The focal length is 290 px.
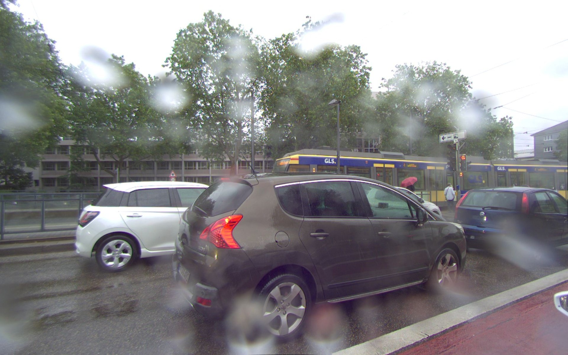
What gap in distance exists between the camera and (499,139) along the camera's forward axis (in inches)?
2660

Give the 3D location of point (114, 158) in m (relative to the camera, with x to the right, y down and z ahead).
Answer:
(-34.84, -4.08, 58.94)

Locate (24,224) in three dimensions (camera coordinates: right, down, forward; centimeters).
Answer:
(-716, 119, 798)

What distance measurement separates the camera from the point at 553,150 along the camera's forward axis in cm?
6264

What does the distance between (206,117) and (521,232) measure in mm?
30398

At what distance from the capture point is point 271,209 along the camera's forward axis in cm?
275

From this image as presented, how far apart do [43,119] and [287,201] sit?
31.1 metres

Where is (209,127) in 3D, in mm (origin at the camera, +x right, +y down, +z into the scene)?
(-9683, -6395, 37005)

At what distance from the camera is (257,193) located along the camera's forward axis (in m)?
2.85

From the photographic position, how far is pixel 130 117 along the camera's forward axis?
148 feet

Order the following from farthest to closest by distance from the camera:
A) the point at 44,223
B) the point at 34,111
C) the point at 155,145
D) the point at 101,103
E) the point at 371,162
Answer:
the point at 155,145 > the point at 101,103 > the point at 34,111 > the point at 371,162 > the point at 44,223

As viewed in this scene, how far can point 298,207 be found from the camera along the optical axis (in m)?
3.05

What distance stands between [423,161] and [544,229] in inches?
507

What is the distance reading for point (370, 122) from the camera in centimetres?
4831

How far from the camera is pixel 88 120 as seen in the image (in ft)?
142

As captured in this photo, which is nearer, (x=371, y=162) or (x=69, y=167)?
(x=371, y=162)

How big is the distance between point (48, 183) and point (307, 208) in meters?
72.8

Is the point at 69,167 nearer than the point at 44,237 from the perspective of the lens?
No

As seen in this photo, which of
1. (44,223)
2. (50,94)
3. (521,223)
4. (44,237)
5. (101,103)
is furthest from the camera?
(101,103)

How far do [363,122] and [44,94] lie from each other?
37327mm

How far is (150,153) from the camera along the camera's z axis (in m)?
52.8

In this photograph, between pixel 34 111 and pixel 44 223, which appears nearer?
pixel 44 223

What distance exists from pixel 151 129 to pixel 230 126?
19.6 m
